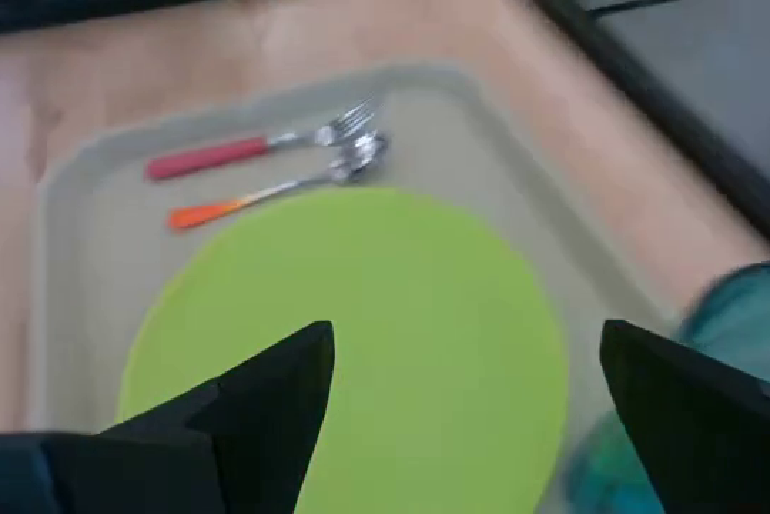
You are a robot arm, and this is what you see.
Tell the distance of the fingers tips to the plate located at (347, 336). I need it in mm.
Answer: The plate located at (347, 336) is 182 millimeters away.
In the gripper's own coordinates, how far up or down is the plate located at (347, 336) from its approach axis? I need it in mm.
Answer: Shift 87 millimeters down.
